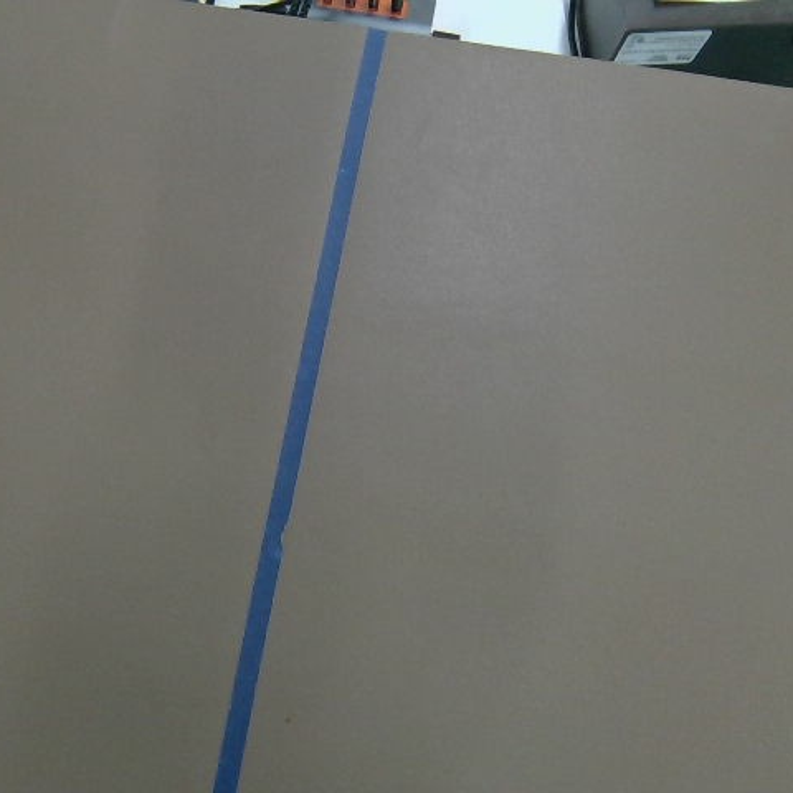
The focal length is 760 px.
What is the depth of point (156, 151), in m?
0.390
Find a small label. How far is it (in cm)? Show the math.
Pixel: (666, 48)
Endpoints: (619, 50), (702, 46)
Size in the image = sqrt((702 - 619)**2 + (50 - 46)**2) = 83 px
Real size ~ 5.0 cm
Depth = focal length * real size / size in the image = 760 * 5.0 / 83 = 45.8 cm
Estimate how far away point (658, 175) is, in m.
0.385
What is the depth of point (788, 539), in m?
0.346
